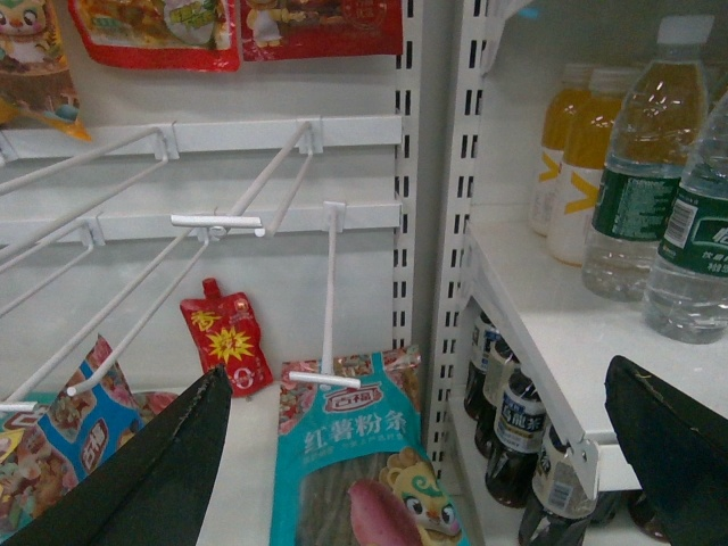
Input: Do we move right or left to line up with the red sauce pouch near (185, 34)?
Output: From the hand's current position, the red sauce pouch near (185, 34) is to the left.
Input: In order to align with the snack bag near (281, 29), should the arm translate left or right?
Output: Relative to the gripper, the snack bag near (281, 29) is on the left.
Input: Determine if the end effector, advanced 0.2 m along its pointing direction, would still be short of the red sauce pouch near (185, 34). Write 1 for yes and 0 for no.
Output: 1
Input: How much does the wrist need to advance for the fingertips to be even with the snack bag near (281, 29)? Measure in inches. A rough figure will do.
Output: Along the gripper's pointing direction, the snack bag near (281, 29) lies ahead of the fingertips by 16 in.
